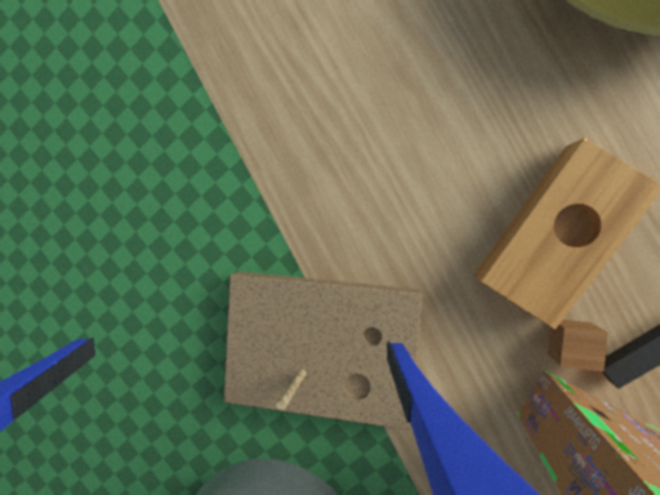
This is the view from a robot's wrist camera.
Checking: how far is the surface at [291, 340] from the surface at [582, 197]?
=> about 0.178 m
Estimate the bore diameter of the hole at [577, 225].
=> about 0.023 m
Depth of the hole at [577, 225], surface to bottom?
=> about 0.013 m
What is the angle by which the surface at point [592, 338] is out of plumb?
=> about 89 deg
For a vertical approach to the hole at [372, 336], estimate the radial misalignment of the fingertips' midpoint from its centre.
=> about 0.047 m
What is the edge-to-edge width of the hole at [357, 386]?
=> about 0.016 m
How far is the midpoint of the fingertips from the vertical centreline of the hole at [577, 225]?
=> about 0.153 m
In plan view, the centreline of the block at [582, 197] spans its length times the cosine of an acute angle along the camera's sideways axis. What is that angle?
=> about 57 deg
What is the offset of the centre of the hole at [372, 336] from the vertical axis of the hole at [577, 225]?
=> about 0.124 m
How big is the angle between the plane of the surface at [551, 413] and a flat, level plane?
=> about 90 deg
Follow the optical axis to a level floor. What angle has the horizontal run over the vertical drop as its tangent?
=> about 11 deg
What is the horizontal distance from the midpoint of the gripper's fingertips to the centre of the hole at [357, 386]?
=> about 0.062 m
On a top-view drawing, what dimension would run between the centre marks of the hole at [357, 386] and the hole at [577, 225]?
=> about 0.150 m
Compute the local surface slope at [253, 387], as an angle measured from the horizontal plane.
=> about 0 deg
